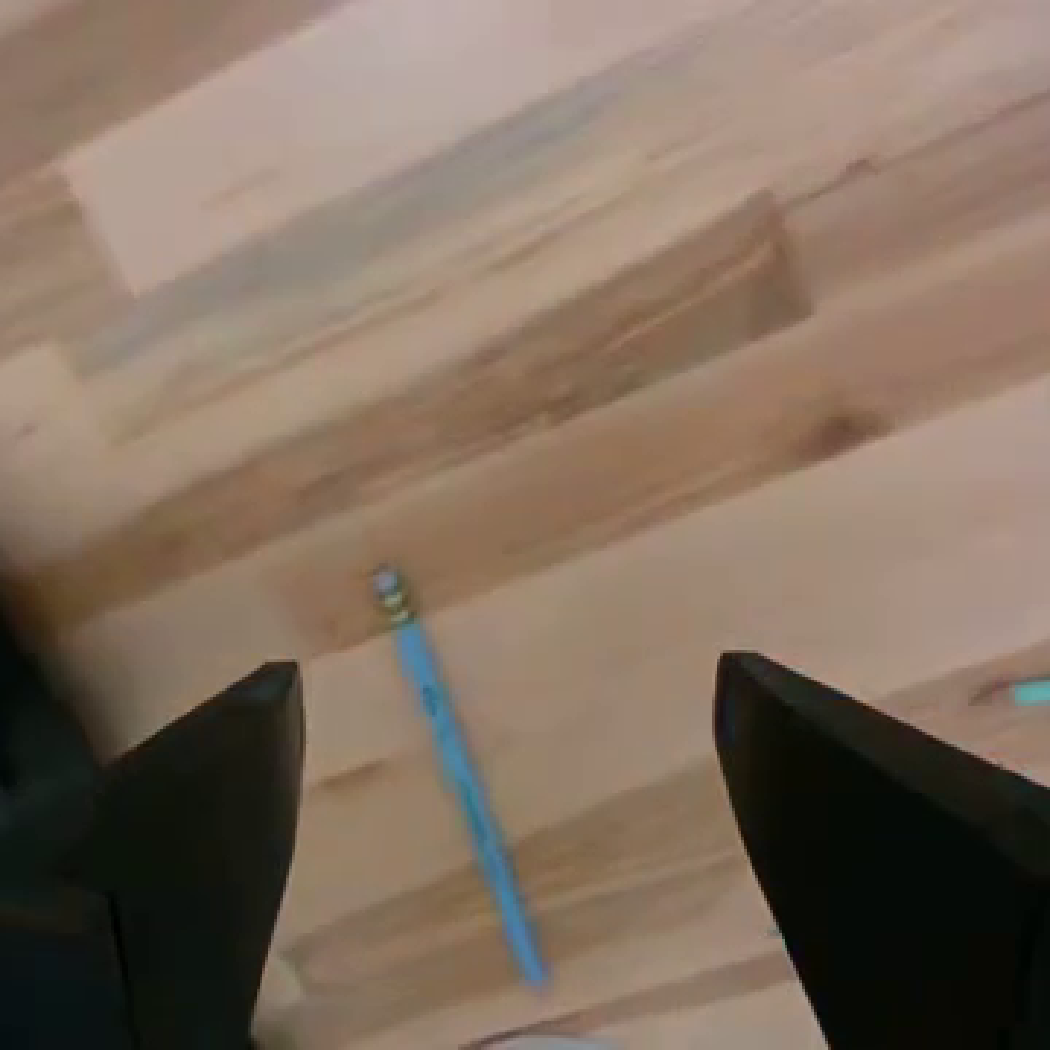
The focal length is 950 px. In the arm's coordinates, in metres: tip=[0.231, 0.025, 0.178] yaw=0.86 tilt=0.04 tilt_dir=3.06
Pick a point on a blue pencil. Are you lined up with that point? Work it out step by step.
Blue pencil: at (412, 640)
Where the gripper would land: (466, 401)
Gap right in the image: about -0.017 m
Gap up in the image: about -0.082 m
Image right, in the arm's axes = (cos(yaw), sin(yaw)) = (cos(0.86), sin(0.86)) = (0.652, 0.758)
Image up, in the arm's axes = (-sin(yaw), cos(yaw)) = (-0.758, 0.652)
Move = gap right * image right + gap up * image up = -0.017 * (0.652, 0.758) + (-0.082) * (-0.758, 0.652) = (0.051, -0.066) m
Target = tip + move = (0.231, 0.025) + (0.051, -0.066) = (0.282, -0.041) m
Length of the move = sqrt(0.051^2 + (-0.066)^2) = 0.083 m
Lined up (within 0.02 m)? 0.083 >= 0.02, so no
